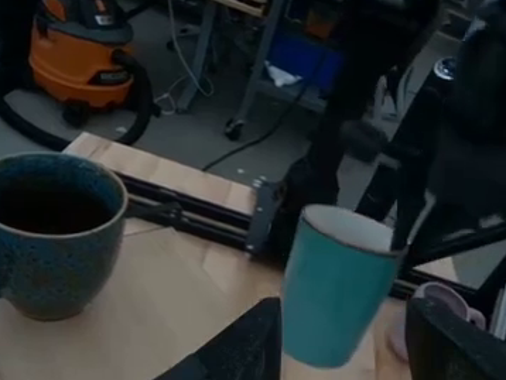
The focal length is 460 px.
Q: Which side of the gripper, from the camera's view, would a correct description put the dark mug on, right or left?
a: left b: right
A: a
Q: Scanning this image left to right, as in English, would you reach the dark mug before or after the centre?
a: before b: after
A: a
